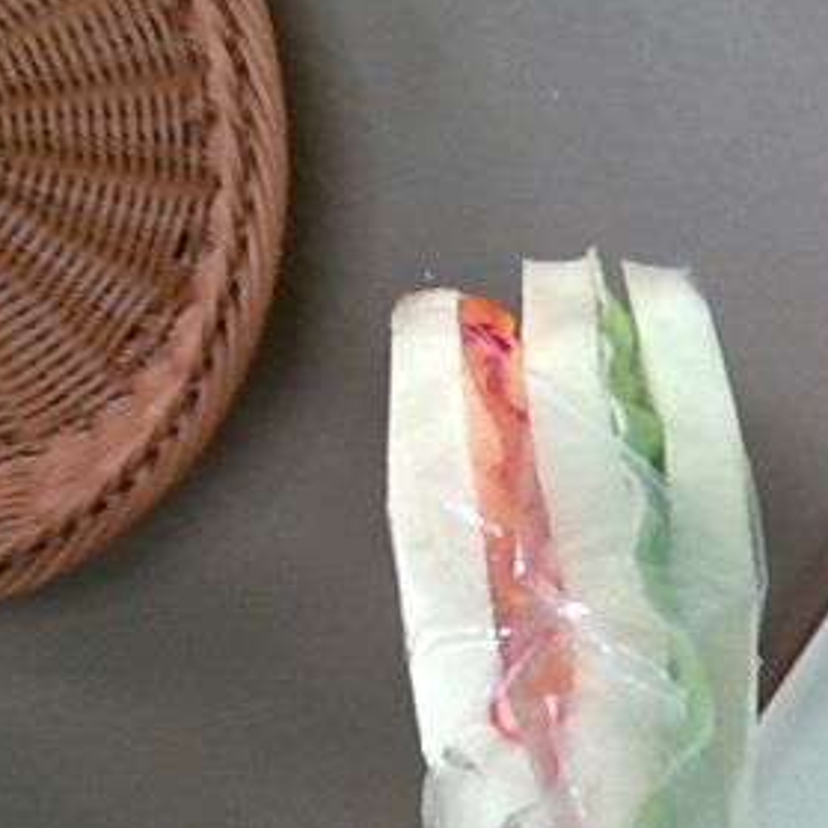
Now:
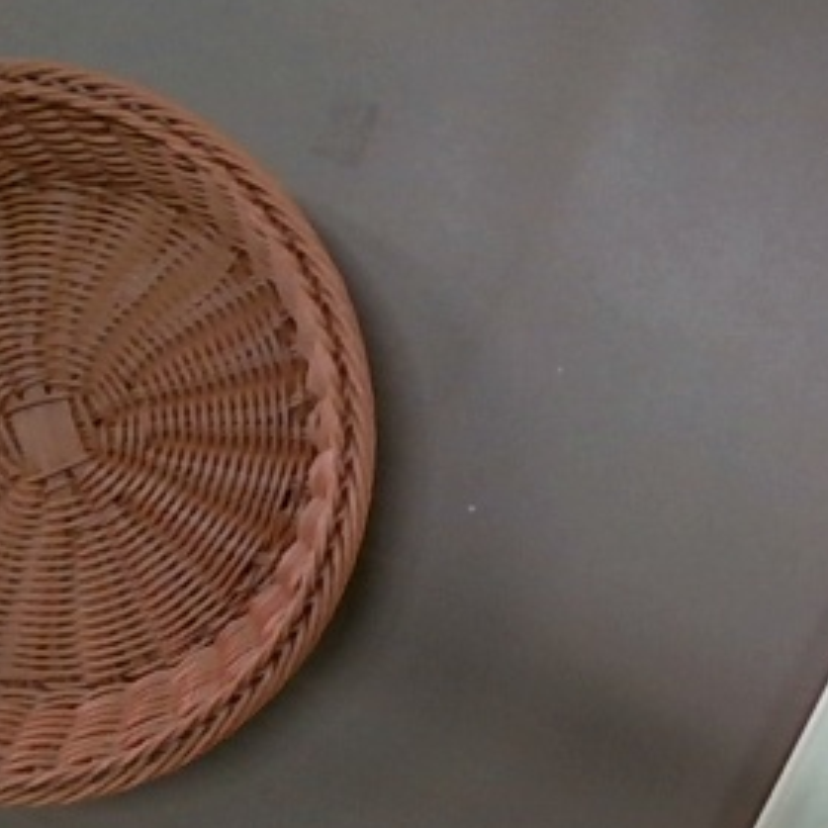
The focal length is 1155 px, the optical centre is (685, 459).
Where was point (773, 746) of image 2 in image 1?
[798, 610]
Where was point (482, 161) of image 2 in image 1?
out of view
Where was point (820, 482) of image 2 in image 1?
out of view
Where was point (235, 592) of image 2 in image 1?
[117, 363]
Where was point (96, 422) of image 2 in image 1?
out of view
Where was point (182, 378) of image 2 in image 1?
[38, 68]
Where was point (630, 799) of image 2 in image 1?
hidden
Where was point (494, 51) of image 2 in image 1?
out of view
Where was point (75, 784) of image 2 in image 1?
out of view
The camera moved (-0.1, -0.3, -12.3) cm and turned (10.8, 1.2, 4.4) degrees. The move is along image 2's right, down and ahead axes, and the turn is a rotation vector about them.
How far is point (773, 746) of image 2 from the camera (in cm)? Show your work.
Same point in image 1: (798, 610)
Lens distortion: small
Corrected for the turn = (798, 610) rotated by (-10.8, -1.2, -4.4) degrees = (798, 830)
Disparity in y = 830 − 746 = 84 px
Pixels from centre = 830 − 459 = 371 px
Depth = (focal length × move down − pixels from centre × move ahead) ÷ disparity = (1155 × (-0.3) − 371 × (-12.3)) ÷ 84 = (-346.5 − (-4563.3)) ÷ 84 = 4216.8 ÷ 84 = 50.2 cm
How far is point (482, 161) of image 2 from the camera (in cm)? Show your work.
Same point in image 1: out of view, so can't triangulate
Depth ≈ 50.7 cm
